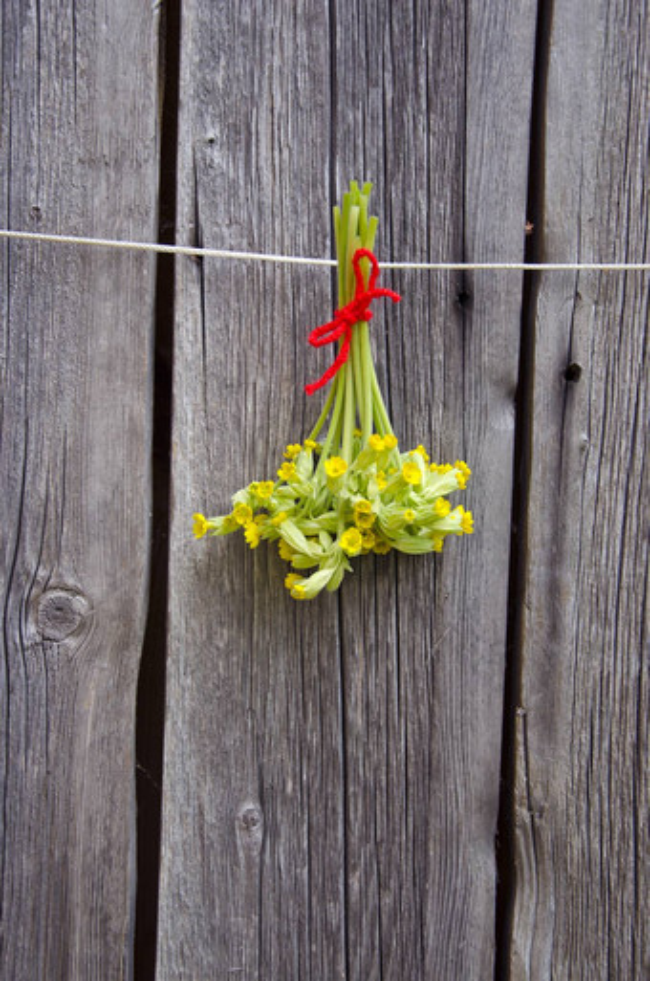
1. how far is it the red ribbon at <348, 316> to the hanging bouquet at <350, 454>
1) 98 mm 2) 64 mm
2
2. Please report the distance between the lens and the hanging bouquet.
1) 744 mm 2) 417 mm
2
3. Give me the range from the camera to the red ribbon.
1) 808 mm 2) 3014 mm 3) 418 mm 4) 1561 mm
3
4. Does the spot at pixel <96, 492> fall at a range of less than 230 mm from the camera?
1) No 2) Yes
1
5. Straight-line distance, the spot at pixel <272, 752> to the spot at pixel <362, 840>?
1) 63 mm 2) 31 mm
1
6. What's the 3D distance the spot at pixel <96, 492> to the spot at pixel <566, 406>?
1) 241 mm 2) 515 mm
1
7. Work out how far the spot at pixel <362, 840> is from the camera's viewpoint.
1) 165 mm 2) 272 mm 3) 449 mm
3
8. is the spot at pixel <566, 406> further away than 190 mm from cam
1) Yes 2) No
1
